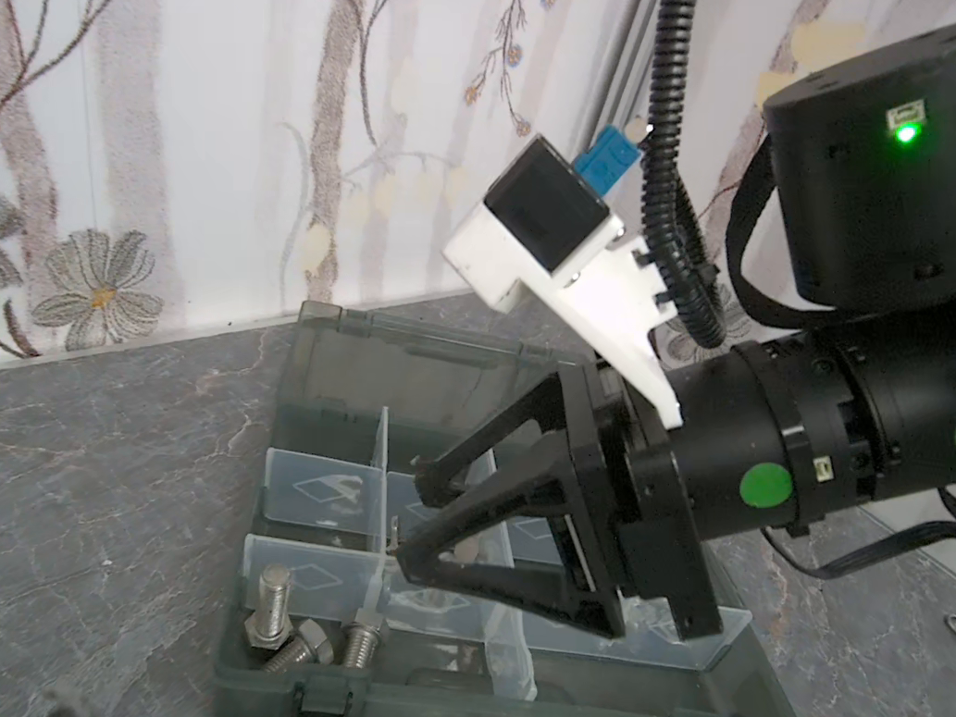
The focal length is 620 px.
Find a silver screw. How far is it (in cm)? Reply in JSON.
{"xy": [267, 624], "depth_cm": 30.9}
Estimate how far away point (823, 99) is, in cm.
16.6
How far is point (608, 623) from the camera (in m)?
0.199
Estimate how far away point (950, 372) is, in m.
0.175
